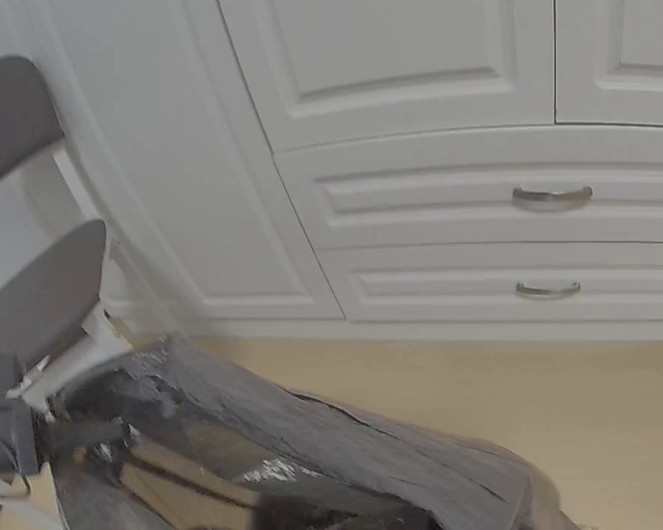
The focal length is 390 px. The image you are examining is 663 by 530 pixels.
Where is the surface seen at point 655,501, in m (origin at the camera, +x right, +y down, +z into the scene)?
(0.452, 0.354, 0.365)

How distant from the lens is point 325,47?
0.471m

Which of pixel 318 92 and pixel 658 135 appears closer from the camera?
pixel 658 135

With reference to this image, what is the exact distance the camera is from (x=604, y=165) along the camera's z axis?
0.407 m

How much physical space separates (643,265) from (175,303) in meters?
1.018

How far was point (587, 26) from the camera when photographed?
32.8 cm

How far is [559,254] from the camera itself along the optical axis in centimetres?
52.1

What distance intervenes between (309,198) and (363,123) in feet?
0.525

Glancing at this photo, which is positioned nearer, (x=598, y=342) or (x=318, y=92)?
(x=318, y=92)

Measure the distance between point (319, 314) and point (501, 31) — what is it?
24.32 inches

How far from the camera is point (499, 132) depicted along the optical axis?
447 mm

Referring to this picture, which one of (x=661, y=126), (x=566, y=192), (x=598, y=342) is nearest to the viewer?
(x=661, y=126)

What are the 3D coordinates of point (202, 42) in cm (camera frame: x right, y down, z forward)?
(-19.2, -29.8, 52.2)

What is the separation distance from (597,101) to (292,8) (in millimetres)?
382

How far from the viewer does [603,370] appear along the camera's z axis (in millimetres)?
568

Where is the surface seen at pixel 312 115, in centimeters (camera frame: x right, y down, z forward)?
(-3.4, -20.1, 53.8)

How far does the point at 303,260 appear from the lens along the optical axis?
2.409ft

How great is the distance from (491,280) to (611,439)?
34.3cm

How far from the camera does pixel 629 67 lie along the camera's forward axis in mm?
330

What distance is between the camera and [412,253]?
631 millimetres

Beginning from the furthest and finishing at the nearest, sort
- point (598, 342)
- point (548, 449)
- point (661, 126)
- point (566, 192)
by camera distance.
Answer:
1. point (598, 342)
2. point (548, 449)
3. point (566, 192)
4. point (661, 126)

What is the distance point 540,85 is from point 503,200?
0.554 feet

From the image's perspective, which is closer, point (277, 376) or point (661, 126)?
point (661, 126)
